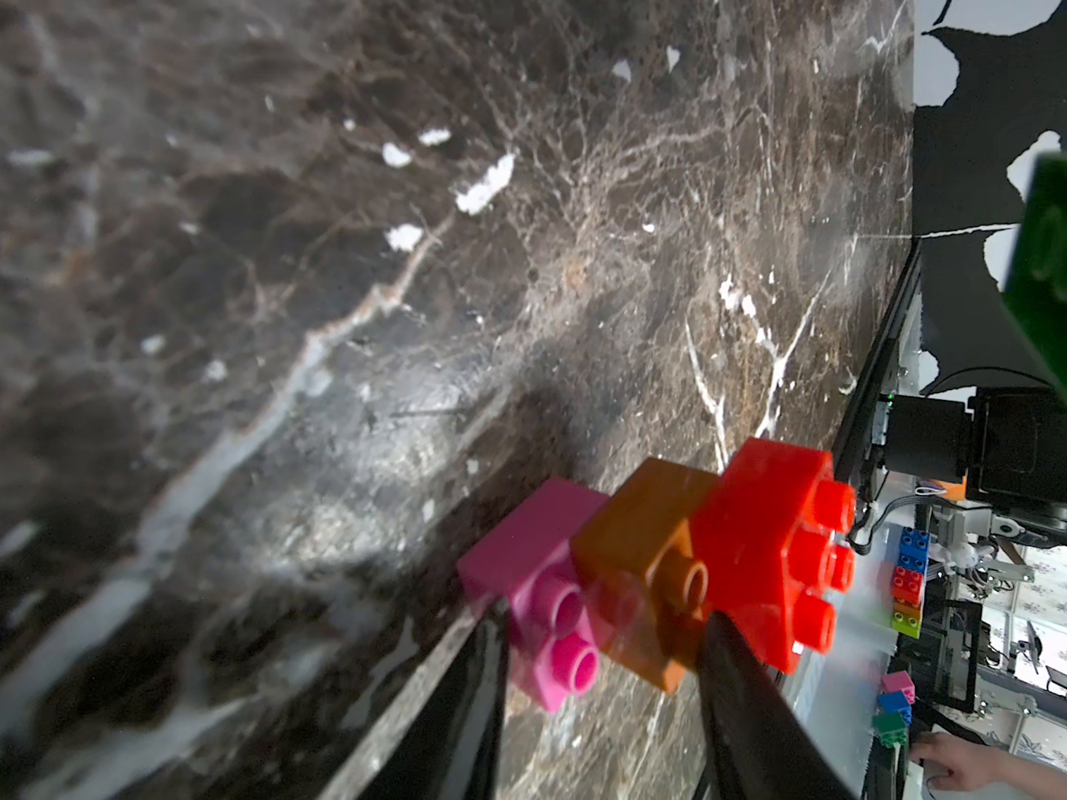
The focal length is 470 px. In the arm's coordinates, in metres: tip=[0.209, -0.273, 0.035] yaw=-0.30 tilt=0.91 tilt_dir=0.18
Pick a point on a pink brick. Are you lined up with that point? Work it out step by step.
Pink brick: at (518, 566)
Going straight down, the gripper lands at: (594, 632)
Gap right in the picture ≈ -0.009 m
Gap up in the picture ≈ 0.013 m
Picture right, in the arm's axes = (cos(yaw), sin(yaw)) = (cos(-0.30), sin(-0.30)) = (0.955, -0.296)
Picture up, in the arm's axes = (-sin(yaw), cos(yaw)) = (0.296, 0.955)
Move = gap right × picture right + gap up × picture up = -0.009 × (0.955, -0.296) + 0.013 × (0.296, 0.955) = (-0.005, 0.015) m
Target = tip + move = (0.209, -0.273) + (-0.005, 0.015) = (0.204, -0.258) m
Distance to move = √((-0.005)² + 0.015²) = 0.016 m
Lined up (within 0.02 m)? 0.016 < 0.02, so yes
